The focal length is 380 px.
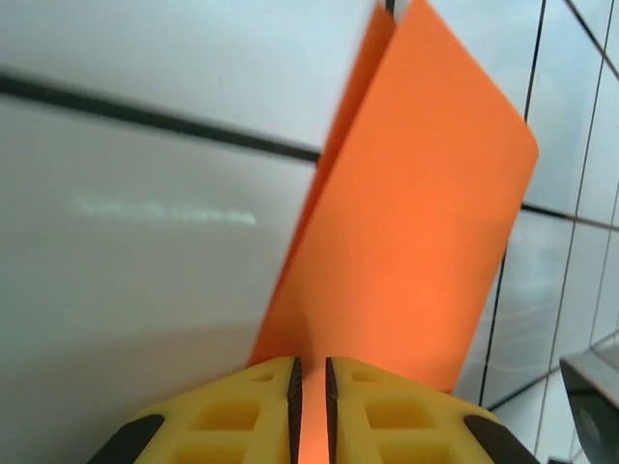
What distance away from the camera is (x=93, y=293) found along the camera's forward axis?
2.53 inches

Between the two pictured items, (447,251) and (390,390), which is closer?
(390,390)

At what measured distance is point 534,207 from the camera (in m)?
0.19

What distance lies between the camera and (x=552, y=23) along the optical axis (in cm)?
17.3

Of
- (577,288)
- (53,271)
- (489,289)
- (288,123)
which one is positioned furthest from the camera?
(577,288)

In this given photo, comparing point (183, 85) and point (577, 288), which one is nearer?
point (183, 85)

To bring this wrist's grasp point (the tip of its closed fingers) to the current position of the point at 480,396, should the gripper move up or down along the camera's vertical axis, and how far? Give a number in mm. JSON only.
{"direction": "down", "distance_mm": 42}

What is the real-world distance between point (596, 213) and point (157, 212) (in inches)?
11.91

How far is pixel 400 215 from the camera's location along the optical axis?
0.12 meters

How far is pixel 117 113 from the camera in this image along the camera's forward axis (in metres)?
0.06

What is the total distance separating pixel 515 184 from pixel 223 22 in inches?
5.65

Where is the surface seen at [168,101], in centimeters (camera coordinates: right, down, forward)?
(-2.5, -2.4, 6.8)

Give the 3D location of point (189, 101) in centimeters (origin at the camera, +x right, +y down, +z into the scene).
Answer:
(-2.2, -2.5, 7.0)

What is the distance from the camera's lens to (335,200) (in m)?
0.10

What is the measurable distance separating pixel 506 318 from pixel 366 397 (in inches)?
5.62

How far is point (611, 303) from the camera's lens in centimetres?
34.2

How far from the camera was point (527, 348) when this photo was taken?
0.688ft

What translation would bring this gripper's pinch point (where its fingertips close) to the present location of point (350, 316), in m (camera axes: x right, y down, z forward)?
(0.011, -0.011, 0.013)

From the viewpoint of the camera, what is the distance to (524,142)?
0.544 ft

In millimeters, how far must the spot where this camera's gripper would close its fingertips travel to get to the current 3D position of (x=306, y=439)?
21

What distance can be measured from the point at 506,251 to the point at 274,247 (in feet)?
0.43

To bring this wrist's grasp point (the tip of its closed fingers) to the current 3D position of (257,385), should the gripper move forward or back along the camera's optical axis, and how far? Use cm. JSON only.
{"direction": "back", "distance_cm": 1.9}

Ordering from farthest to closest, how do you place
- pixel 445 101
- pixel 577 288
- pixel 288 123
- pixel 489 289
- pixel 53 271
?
pixel 577 288
pixel 489 289
pixel 445 101
pixel 288 123
pixel 53 271

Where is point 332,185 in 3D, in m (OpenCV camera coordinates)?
(0.006, -0.012, 0.096)

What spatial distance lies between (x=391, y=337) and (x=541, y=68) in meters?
0.14

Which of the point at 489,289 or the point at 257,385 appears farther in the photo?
the point at 489,289
